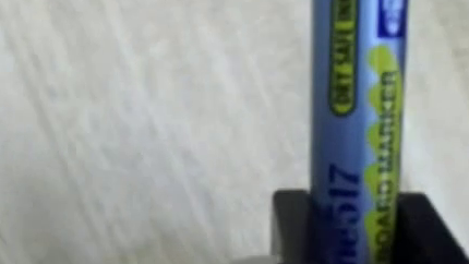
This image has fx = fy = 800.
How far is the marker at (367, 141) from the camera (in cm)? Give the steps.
True size ~ 1.7 cm
Edge pixels: (311, 140), (401, 142)
Apparent size = sqrt((401 - 311)**2 + (142 - 140)**2) = 90 px
Distance from the camera = focal length * true size / apparent size = 800 * 1.7 / 90 = 15.1 cm
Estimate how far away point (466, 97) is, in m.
0.431
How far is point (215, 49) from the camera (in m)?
0.397
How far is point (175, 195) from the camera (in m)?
0.387
